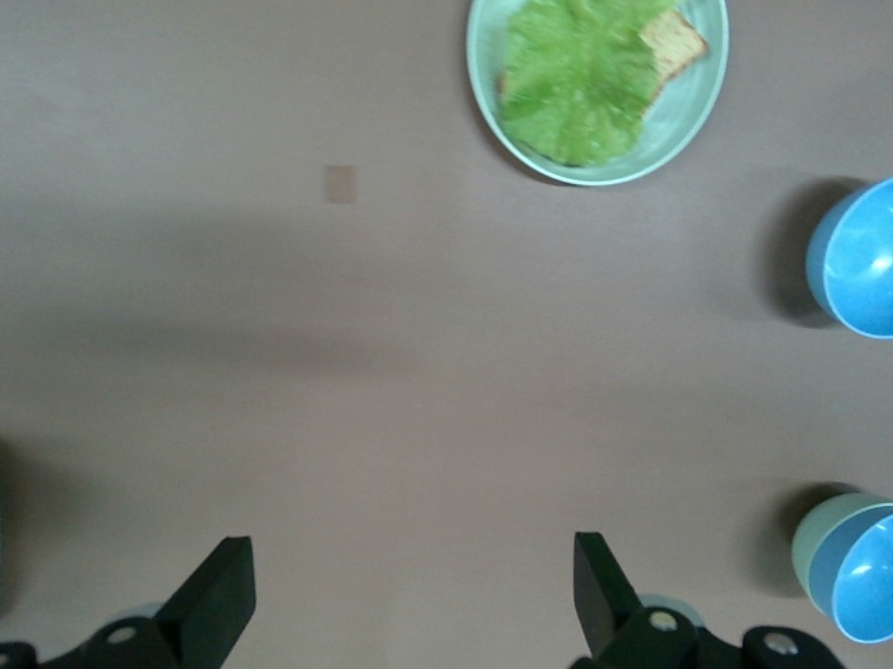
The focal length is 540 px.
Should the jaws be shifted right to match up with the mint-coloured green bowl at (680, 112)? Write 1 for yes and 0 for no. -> 1
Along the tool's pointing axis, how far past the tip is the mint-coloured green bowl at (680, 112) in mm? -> 287
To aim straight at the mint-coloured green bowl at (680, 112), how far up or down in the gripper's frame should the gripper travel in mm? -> 221 up
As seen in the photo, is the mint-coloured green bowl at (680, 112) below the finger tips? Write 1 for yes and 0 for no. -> 0
